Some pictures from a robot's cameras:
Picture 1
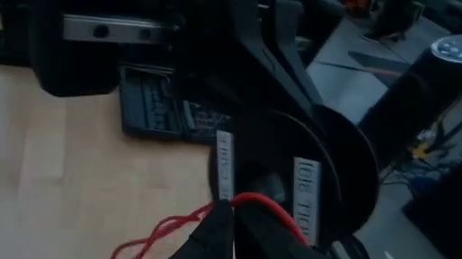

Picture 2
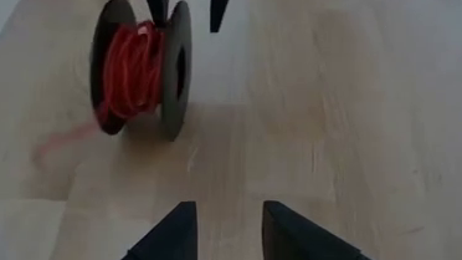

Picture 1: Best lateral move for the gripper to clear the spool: left.
